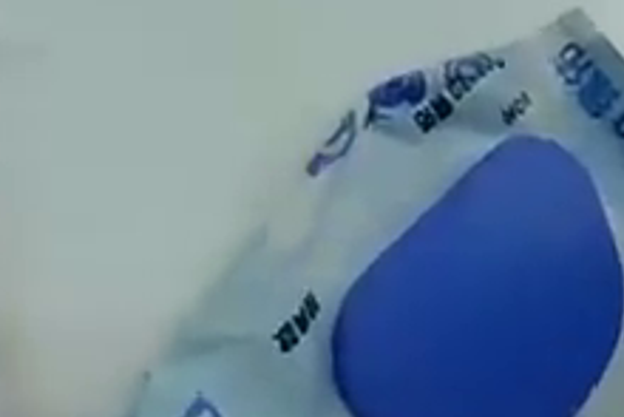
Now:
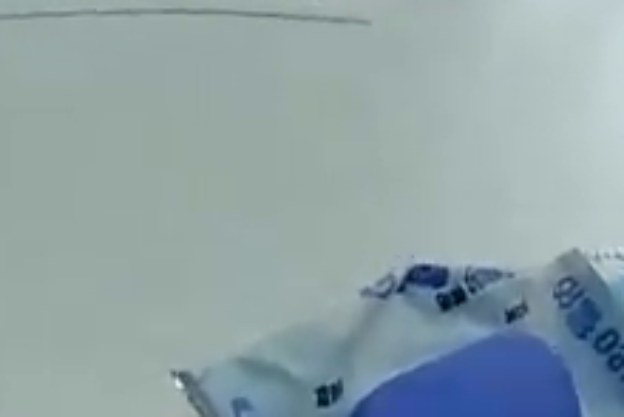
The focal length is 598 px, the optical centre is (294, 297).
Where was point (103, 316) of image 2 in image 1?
[474, 7]
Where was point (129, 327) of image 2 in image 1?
[493, 21]
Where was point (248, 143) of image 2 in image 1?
out of view
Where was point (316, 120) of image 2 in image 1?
out of view
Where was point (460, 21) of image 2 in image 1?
out of view
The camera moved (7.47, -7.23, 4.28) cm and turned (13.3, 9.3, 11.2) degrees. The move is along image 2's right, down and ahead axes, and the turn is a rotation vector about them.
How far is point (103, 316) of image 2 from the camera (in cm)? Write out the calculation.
Same point in image 1: (474, 7)
Lens distortion: too large to triangulate
Depth by eye ≈ 18.0 cm
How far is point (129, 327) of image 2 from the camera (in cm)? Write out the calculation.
Same point in image 1: (493, 21)
Lens distortion: too large to triangulate
Depth by eye ≈ 18.1 cm
